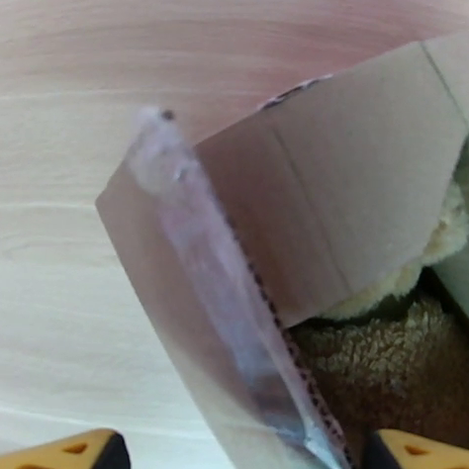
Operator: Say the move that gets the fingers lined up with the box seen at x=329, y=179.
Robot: 26 millimetres right, 44 millimetres up
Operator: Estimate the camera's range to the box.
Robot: 129 millimetres
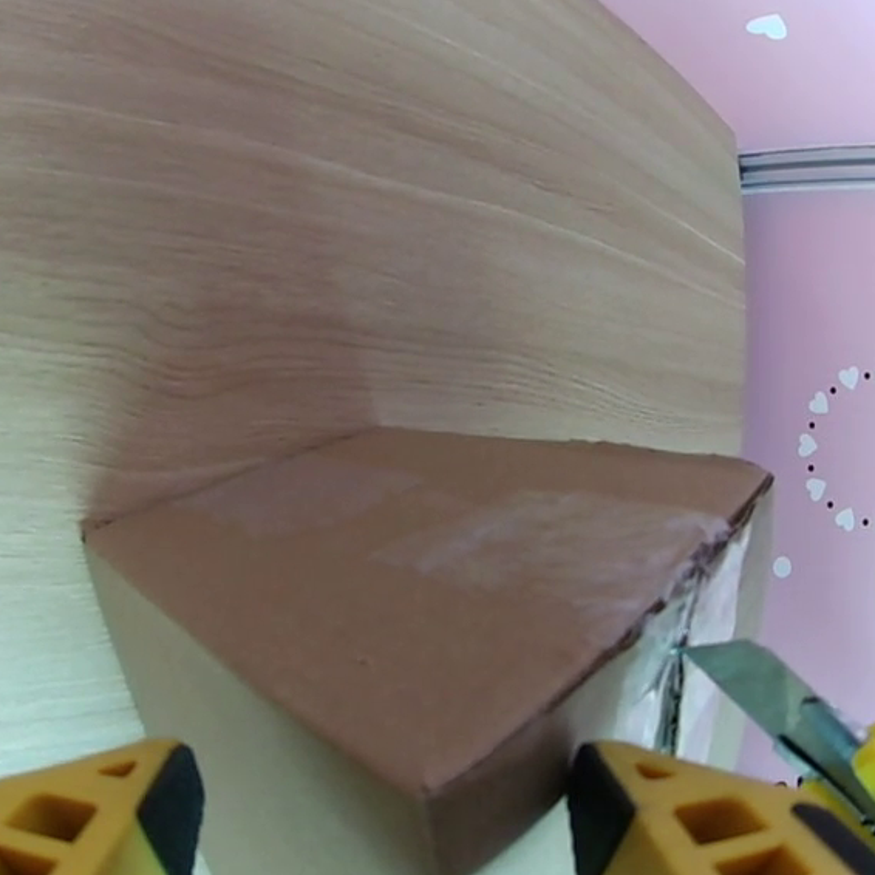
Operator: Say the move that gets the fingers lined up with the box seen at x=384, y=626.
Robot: 1 millimetre left, 3 millimetres up
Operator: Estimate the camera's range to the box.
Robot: 116 millimetres
